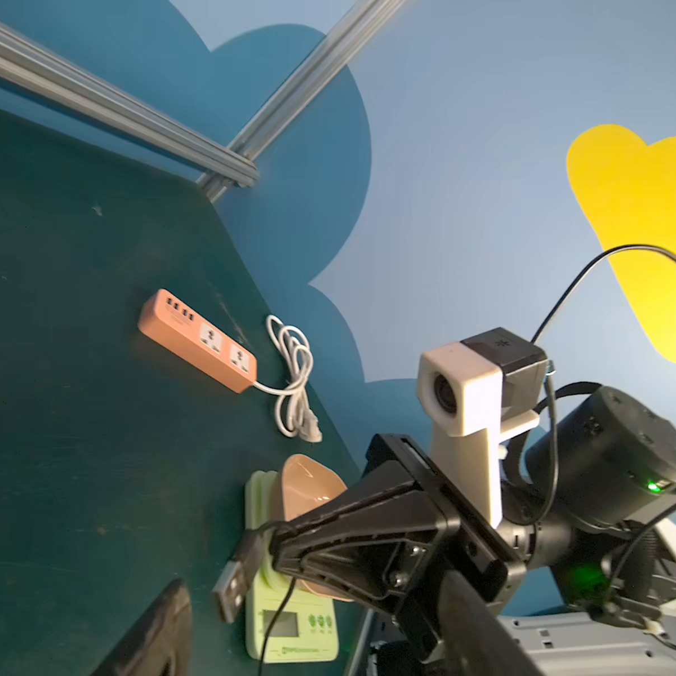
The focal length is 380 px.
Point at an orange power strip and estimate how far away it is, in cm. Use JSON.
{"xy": [170, 322], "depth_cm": 42.3}
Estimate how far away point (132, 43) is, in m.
0.440
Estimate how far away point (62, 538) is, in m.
0.274
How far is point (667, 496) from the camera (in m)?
0.200
